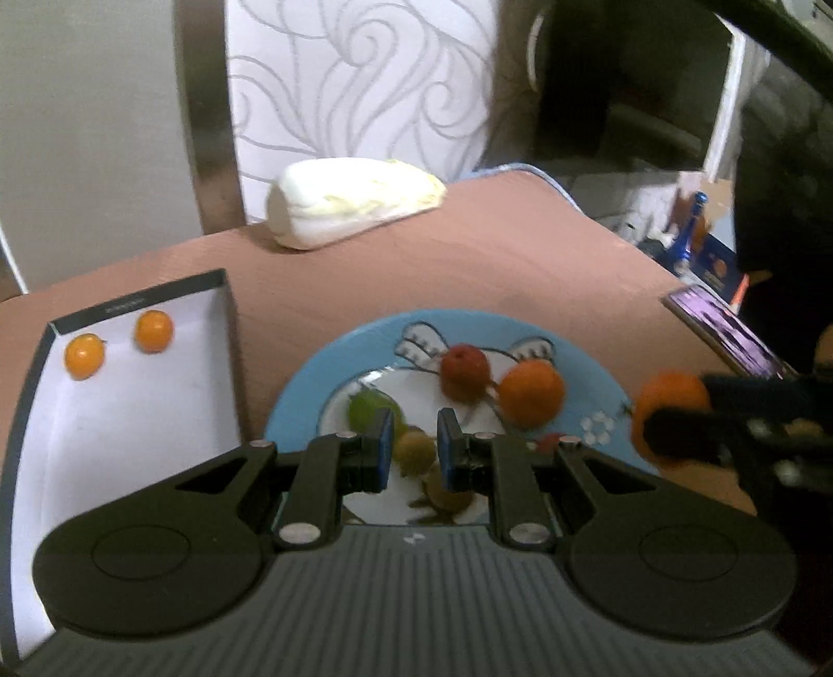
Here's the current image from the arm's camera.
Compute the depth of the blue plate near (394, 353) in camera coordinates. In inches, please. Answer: 9.6
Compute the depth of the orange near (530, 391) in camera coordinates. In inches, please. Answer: 8.1
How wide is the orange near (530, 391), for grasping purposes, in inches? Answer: 1.5
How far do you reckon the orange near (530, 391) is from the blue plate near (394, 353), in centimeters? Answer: 8.7
